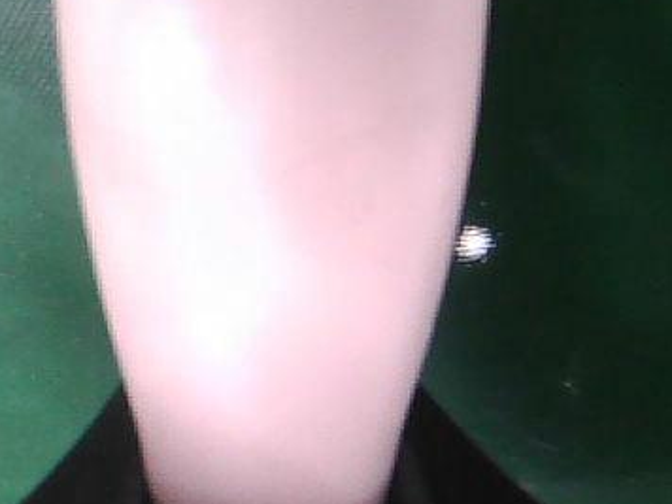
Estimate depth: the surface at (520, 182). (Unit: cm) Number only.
16
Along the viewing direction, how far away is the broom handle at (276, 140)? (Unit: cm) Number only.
8
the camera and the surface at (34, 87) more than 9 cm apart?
yes
